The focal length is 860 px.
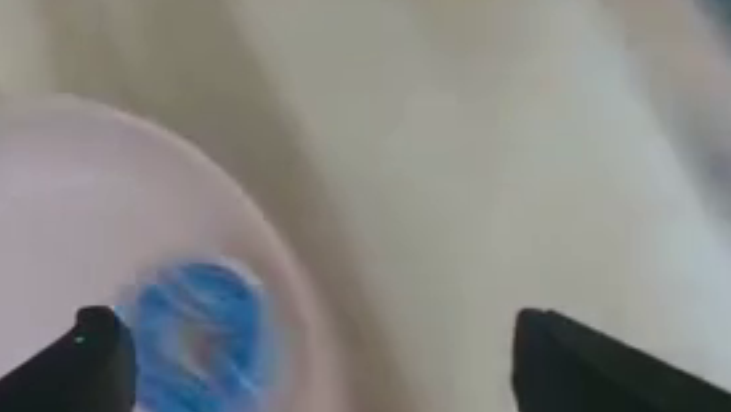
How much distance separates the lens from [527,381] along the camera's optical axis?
10.6 cm

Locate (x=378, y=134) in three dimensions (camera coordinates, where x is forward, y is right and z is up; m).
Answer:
(0.234, 0.003, 0.019)

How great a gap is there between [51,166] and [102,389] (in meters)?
0.164

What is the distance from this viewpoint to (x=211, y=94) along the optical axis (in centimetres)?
24.4

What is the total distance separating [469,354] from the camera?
22.3 centimetres

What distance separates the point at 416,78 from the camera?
0.768 ft

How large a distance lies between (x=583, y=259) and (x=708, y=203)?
31mm

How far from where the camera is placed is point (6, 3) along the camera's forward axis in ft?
0.857

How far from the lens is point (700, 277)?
21.6 cm

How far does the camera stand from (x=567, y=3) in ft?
0.751

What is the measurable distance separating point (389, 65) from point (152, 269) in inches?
3.31

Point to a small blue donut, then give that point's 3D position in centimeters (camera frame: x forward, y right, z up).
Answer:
(198, 341), at (21.7, -4.3, -3.5)

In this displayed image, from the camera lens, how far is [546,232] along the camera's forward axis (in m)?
0.223

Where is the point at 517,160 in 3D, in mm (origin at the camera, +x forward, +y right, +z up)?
(227, 37, 12)

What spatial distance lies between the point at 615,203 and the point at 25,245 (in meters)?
0.159
